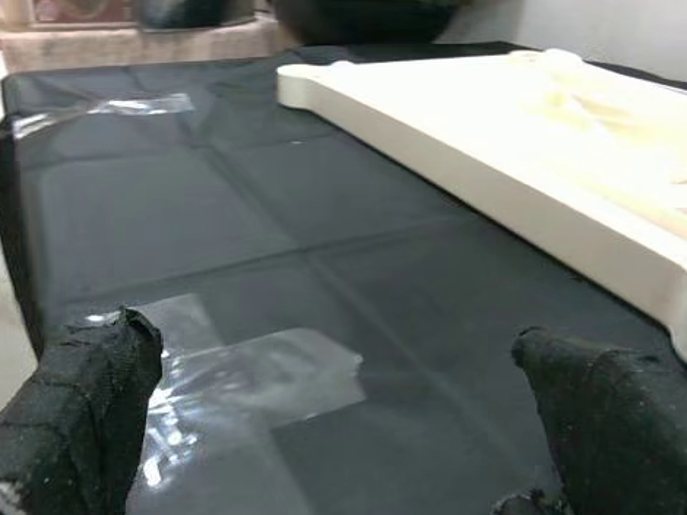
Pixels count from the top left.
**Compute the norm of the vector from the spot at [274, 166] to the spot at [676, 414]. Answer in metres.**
0.438

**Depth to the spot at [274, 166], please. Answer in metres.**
0.490

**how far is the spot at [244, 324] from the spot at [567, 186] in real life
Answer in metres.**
0.238

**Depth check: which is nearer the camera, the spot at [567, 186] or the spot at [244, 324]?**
spot at [244, 324]

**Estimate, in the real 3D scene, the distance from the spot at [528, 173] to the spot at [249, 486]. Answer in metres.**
0.299

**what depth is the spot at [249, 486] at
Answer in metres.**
0.214

